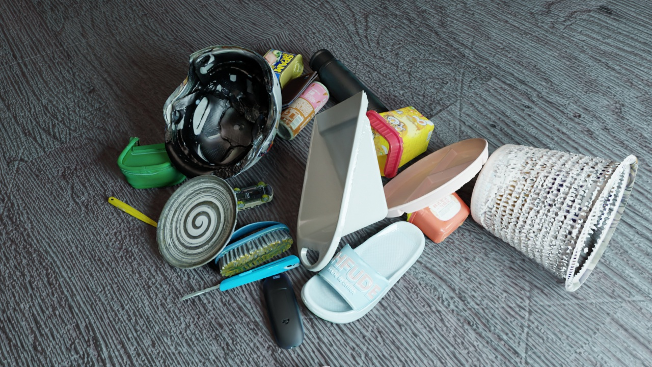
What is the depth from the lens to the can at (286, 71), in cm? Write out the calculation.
Edge pixels: (270, 49), (288, 81)
Actual span parallel to the image plane ~ 9.1 cm
Apparent span = sqrt((288 - 270)**2 + (81 - 49)**2) = 37 px
Focal length ~ 470 px
Depth = focal length * actual span / apparent span = 470 * 9.1 / 37 = 115.6 cm
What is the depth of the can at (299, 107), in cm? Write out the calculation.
Edge pixels: (325, 86), (278, 135)
Actual span parallel to the image plane ~ 15.1 cm
Apparent span = sqrt((325 - 278)**2 + (135 - 86)**2) = 68 px
Depth = focal length * actual span / apparent span = 470 * 15.1 / 68 = 104.4 cm
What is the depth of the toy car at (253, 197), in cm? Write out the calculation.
Edge pixels: (236, 199), (273, 190)
Actual span parallel to the image plane ~ 7.4 cm
Apparent span = sqrt((273 - 236)**2 + (199 - 190)**2) = 38 px
Depth = focal length * actual span / apparent span = 470 * 7.4 / 38 = 91.5 cm
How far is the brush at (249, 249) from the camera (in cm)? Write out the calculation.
Edge pixels: (215, 263), (287, 227)
Actual span parallel to the image plane ~ 14.6 cm
Apparent span = sqrt((287 - 215)**2 + (263 - 227)**2) = 80 px
Depth = focal length * actual span / apparent span = 470 * 14.6 / 80 = 85.8 cm
